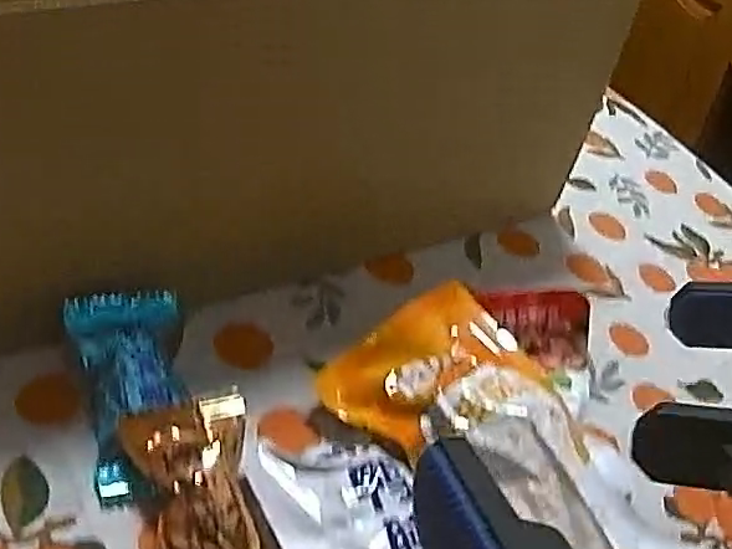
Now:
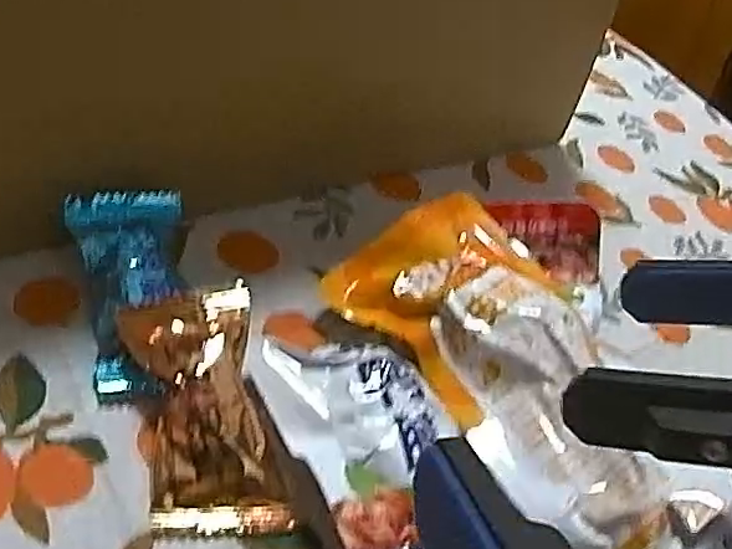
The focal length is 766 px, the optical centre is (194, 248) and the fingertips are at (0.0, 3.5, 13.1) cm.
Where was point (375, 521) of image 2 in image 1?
out of view
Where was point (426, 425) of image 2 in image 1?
[414, 526]
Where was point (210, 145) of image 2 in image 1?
[206, 236]
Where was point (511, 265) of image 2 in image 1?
[500, 361]
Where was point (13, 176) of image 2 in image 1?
[12, 276]
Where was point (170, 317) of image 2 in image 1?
[168, 423]
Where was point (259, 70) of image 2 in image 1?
[254, 171]
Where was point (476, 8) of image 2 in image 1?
[471, 97]
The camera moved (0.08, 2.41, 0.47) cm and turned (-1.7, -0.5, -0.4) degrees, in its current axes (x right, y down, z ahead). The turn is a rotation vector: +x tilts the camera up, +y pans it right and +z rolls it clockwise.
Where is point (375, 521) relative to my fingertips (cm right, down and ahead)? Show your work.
In image 1: out of view, so can't triangulate
Depth ≈ 16.5 cm
Right of the camera ≈ 4.2 cm
Down from the camera ≈ 6.3 cm
From the fingertips = (right, down, depth) − fingertips = (4.2, 6.3, 16.5) − (0.0, 3.5, 13.1) = (4.2, 2.8, 3.4) cm
Between the fingers? no
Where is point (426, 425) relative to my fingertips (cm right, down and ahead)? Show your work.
In image 1: (414, 526)
Lens distortion: too large to triangulate
Depth ≈ 18.6 cm
Right of the camera ≈ 5.9 cm
Down from the camera ≈ 4.5 cm
From the fingertips = (right, down, depth) − fingertips = (5.9, 4.5, 18.6) − (0.0, 3.5, 13.1) = (5.9, 1.0, 5.5) cm
Between the fingers? no
